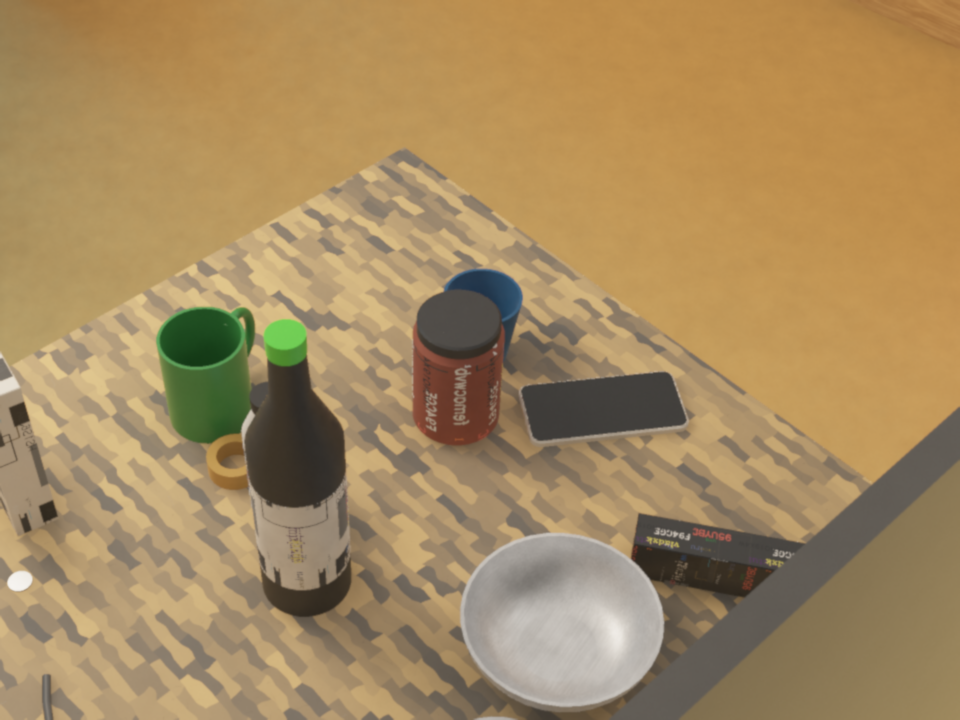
From where the picture was taken, the mug at (x=211, y=389) is about 1.29 m away.
From where the picture was taken, the jar at (x=457, y=367) is about 1.27 m away.
From where the picture was taken, the spot at pixel (x=218, y=227) is about 2.85 m away.
From where the picture was taken, the bottle at (x=298, y=483) is about 1.09 m away.
From where the picture was taken, the spot at pixel (x=553, y=410) is about 1.38 m away.
From where the picture was taken, the spot at pixel (x=926, y=92) is about 3.24 m away.
The camera sees the spot at pixel (x=337, y=439) at a depth of 1.10 m.
The camera sees the spot at pixel (x=817, y=34) at a depth of 3.38 m.
